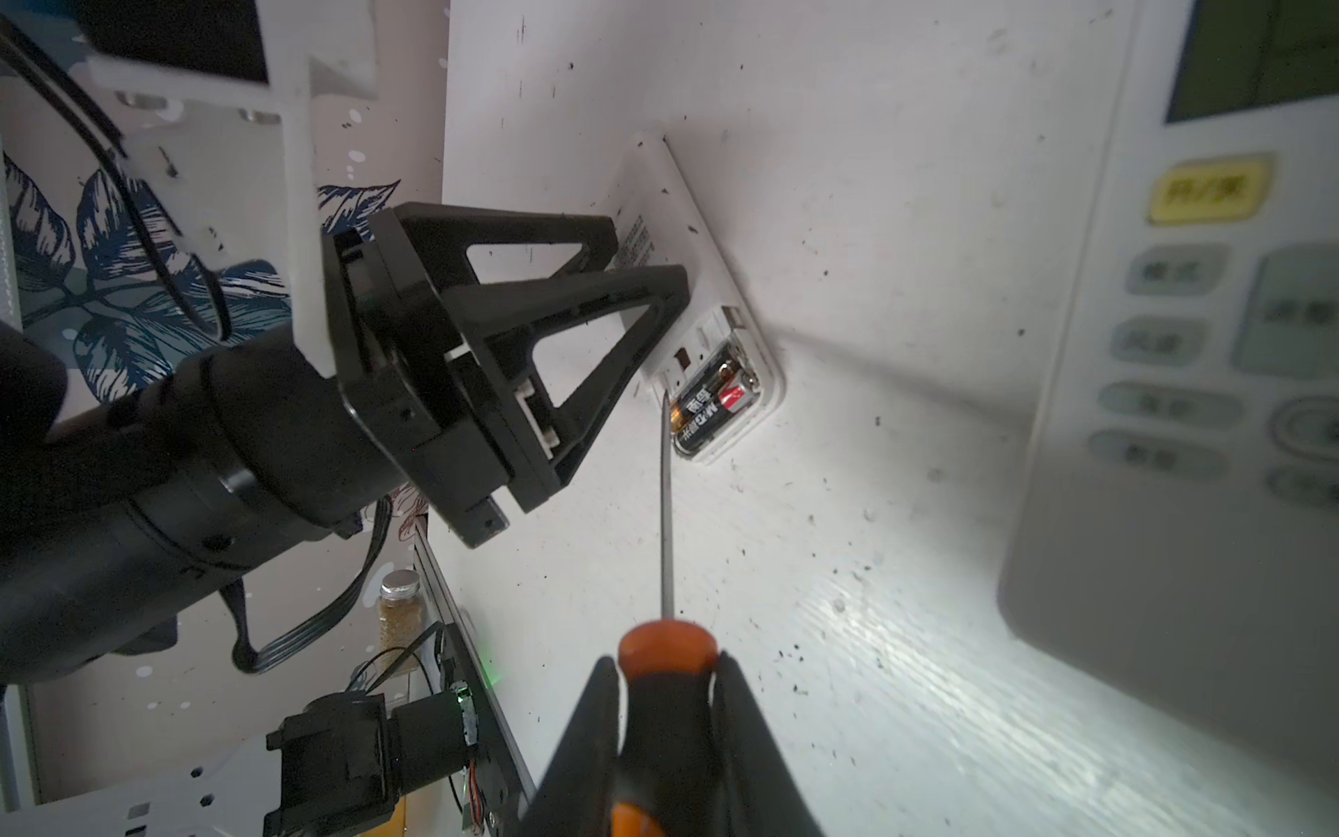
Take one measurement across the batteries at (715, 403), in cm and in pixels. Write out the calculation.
True span ≈ 2.1 cm
Opposite edges: (690, 381), (733, 418)
Apparent span = √((733 - 690)² + (418 - 381)²) = 57 px
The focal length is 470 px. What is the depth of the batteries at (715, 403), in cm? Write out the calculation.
Distance from the camera = focal length · true span / apparent span = 470 · 2.1 / 57 = 17.3 cm
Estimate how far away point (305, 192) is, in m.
0.098
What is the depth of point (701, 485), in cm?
19.0
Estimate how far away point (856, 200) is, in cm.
13.2
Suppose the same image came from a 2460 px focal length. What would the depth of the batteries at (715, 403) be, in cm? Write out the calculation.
Distance from the camera = focal length · true span / apparent span = 2460 · 2.1 / 57 = 90.6 cm
